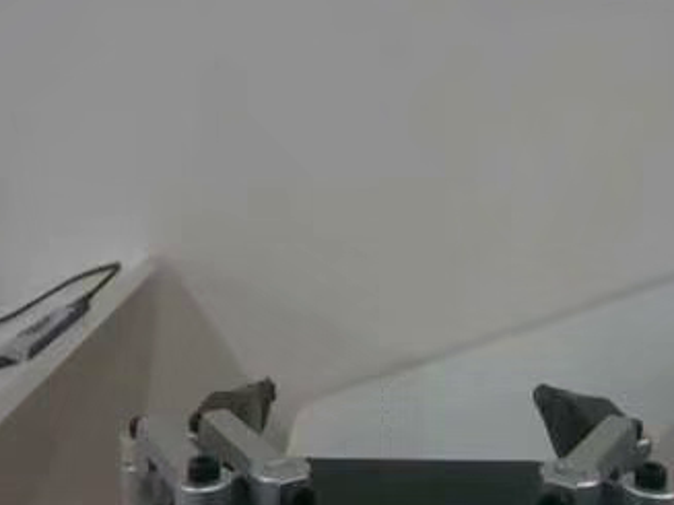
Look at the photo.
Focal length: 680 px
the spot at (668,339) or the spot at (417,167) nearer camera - the spot at (668,339)
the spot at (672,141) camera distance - 61 cm
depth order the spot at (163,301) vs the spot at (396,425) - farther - the spot at (163,301)
